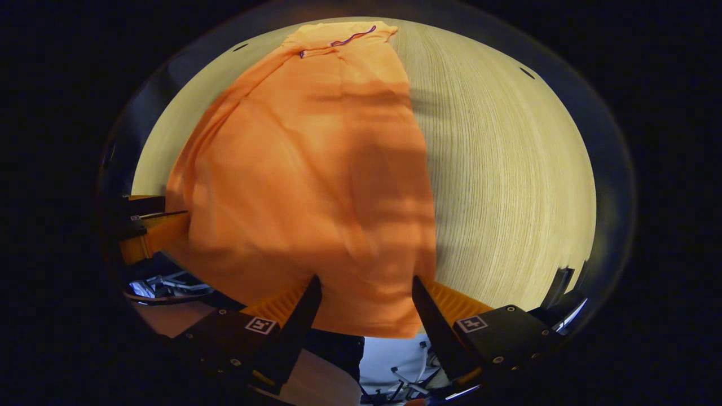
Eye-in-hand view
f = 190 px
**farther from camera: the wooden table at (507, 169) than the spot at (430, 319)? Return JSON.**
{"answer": true}

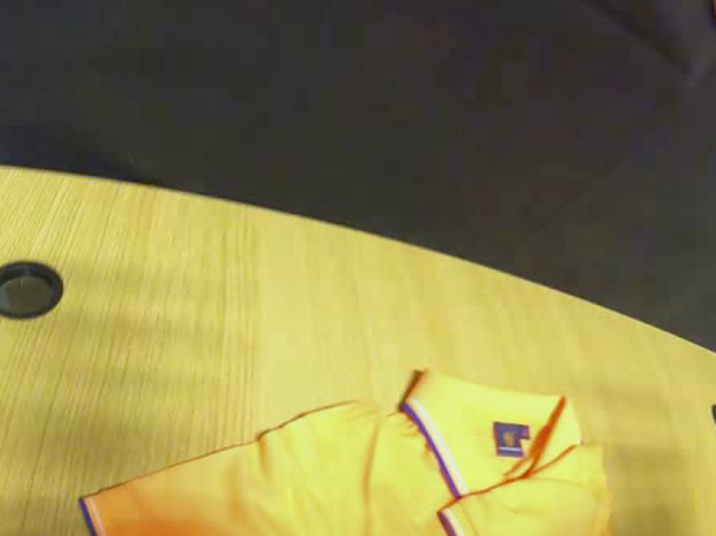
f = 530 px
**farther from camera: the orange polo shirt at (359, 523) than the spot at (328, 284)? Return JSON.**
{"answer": false}

